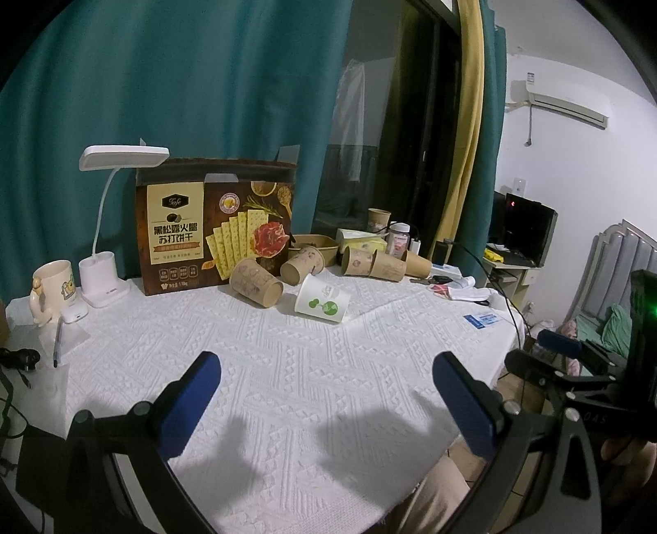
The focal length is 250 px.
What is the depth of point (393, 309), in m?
0.508
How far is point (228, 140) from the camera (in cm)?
50.8
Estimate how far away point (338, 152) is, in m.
1.483
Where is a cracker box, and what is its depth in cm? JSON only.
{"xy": [216, 224], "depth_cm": 45.0}
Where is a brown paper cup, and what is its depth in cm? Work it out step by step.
Position in the image: (256, 282)
Edges: (234, 268), (278, 300)
Apparent span = sqrt((278 - 234)^2 + (300 - 268)^2) = 54 px
Physical span ≈ 10.3 cm
Distance from the camera = focal length * physical span / apparent span = 250 * 10.3 / 54 = 47.7 cm
